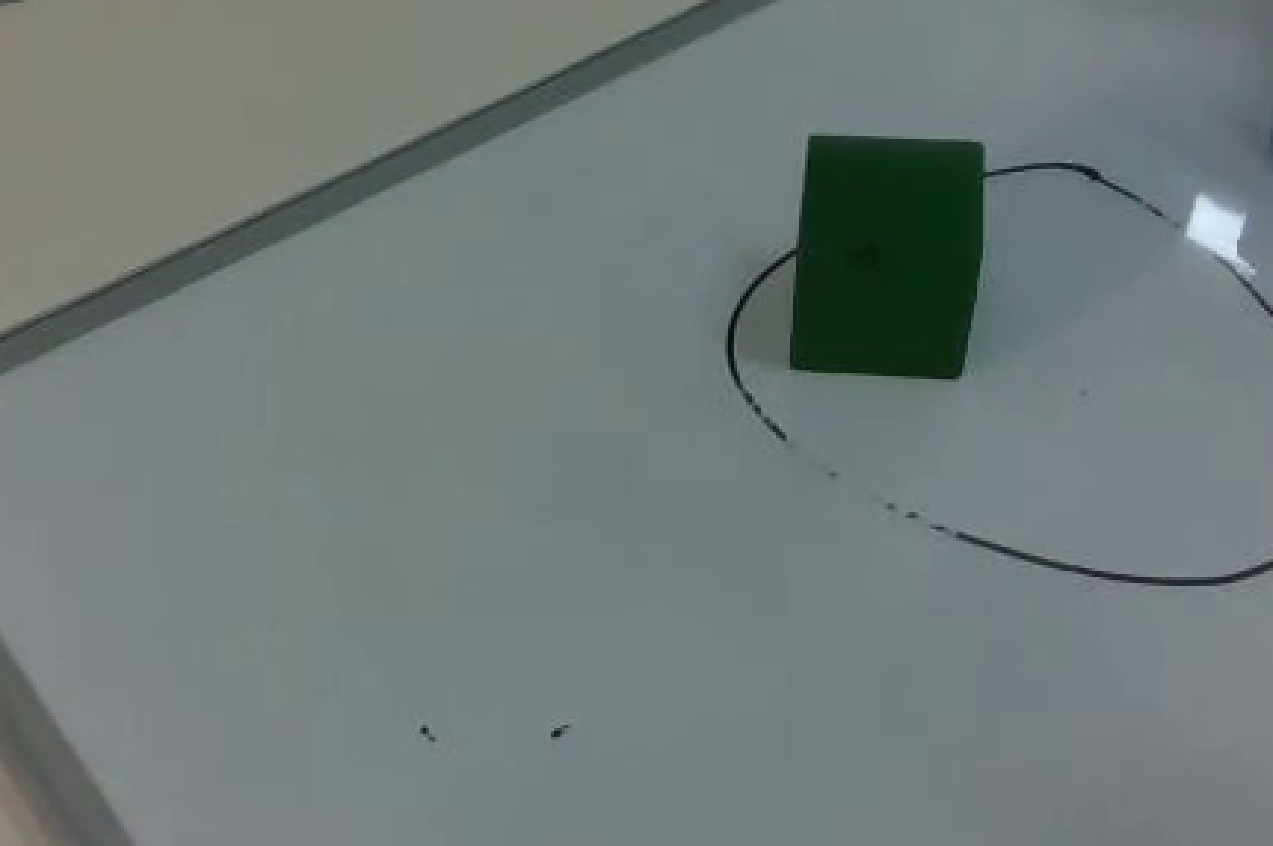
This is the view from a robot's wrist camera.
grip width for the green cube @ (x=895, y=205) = 2 inches
